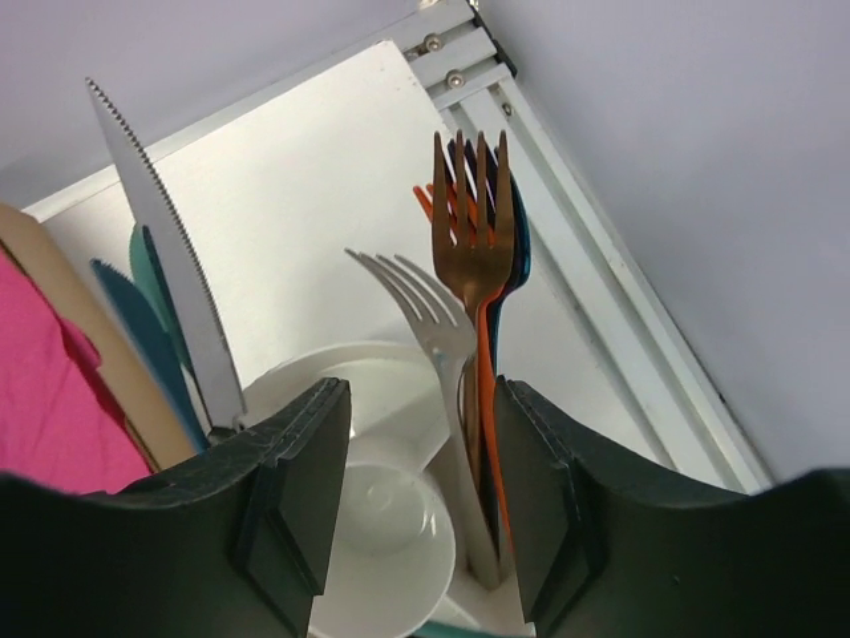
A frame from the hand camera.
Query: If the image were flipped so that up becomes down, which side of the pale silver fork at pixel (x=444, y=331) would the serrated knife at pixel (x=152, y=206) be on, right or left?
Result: Left.
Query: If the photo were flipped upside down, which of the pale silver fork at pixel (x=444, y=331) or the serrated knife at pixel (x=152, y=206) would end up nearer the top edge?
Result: The pale silver fork.
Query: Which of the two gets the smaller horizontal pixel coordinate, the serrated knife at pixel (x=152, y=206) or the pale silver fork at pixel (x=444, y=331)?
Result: The serrated knife.
